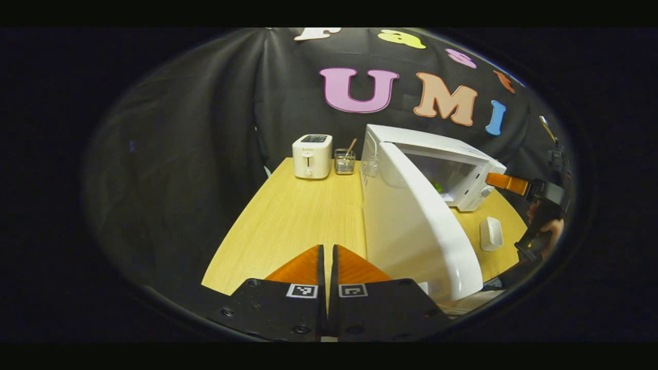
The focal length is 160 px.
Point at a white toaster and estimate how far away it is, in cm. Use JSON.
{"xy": [311, 147], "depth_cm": 52.2}
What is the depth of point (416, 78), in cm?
45.6
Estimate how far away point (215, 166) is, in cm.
49.1
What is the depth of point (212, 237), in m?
0.499
